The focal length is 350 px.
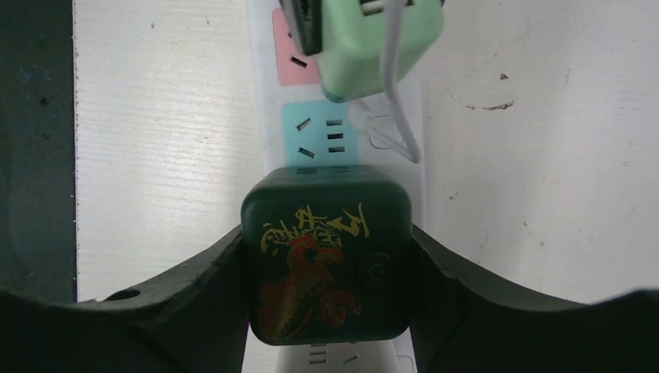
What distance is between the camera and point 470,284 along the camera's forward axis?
0.08 meters

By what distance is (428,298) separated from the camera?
0.10 metres

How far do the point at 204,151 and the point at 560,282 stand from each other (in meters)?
0.22

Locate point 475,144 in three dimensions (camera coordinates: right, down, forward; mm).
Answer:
(82, -24, 198)

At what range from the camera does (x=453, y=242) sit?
0.21m

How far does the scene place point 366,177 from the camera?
0.12 meters

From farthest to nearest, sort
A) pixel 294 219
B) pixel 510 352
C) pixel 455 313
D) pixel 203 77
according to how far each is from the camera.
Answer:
pixel 203 77 > pixel 294 219 > pixel 455 313 > pixel 510 352

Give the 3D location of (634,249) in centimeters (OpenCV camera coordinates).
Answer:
(18.3, 3.8, 20.8)

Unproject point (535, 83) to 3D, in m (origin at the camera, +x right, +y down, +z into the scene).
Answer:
(0.114, -0.057, 0.193)

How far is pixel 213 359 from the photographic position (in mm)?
92

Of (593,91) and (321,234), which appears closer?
(321,234)

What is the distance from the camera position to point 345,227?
0.11 meters

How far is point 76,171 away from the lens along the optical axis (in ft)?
0.65

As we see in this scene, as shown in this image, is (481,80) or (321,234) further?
(481,80)

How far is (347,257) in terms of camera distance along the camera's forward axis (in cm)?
11.2

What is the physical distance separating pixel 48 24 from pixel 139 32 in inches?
1.87

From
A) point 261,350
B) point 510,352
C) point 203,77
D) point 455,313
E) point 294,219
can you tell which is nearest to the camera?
point 510,352

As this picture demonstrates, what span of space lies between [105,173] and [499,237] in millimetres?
230

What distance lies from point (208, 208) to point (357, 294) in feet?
0.40

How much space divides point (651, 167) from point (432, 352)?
0.20m

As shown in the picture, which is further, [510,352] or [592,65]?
[592,65]

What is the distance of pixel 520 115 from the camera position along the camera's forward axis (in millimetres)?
195
